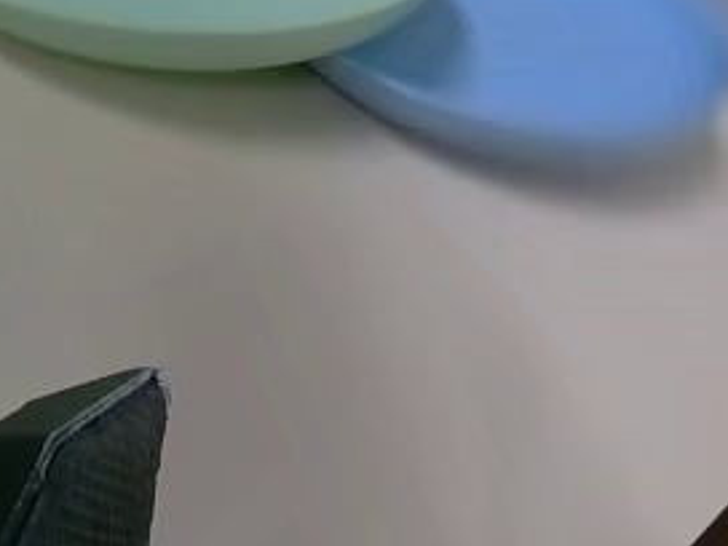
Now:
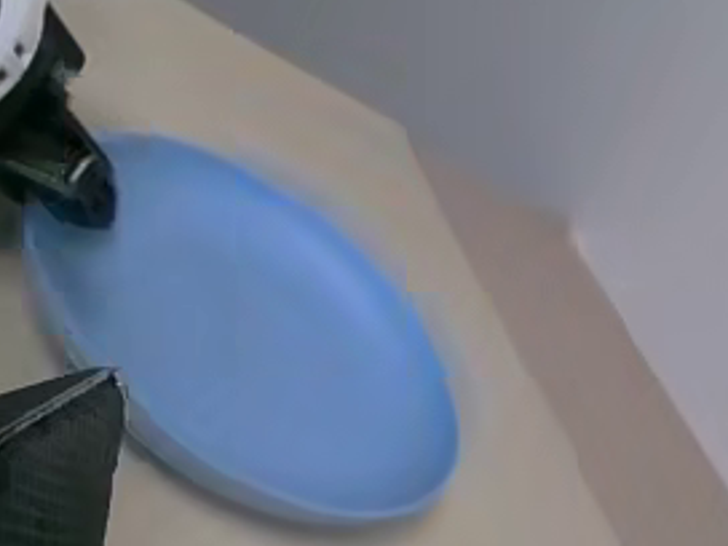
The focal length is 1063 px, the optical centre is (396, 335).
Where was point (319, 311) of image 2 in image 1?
[562, 35]
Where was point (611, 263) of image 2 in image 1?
out of view
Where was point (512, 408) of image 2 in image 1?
out of view
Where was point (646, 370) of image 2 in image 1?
out of view
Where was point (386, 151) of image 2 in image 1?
out of view
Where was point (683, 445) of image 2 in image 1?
out of view
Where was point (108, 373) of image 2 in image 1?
on the gripper
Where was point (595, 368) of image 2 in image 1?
out of view
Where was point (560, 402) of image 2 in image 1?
out of view
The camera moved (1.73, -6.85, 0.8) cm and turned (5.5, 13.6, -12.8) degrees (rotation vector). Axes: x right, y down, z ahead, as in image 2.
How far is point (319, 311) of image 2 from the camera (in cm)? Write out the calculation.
Same point in image 1: (562, 35)
Lens distortion: small
Corrected for the turn = (562, 35) rotated by (-5.5, -13.6, 12.8) degrees = (358, 161)
Parallax in y = 161 - 311 = -150 px
Pixels from centre = 161 - 335 = -174 px
Depth = (focal length * move down - pixels from centre * move ahead) / parallax = (1063 * (-6.85) - (-174) * 0.8) / (-150) = (-7281.55 - (-139.2)) / (-150) = -7142.35 / (-150) = 47.6 cm
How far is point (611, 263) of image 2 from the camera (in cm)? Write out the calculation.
Same point in image 1: out of view, so can't triangulate
Depth by eye: about 82.5 cm
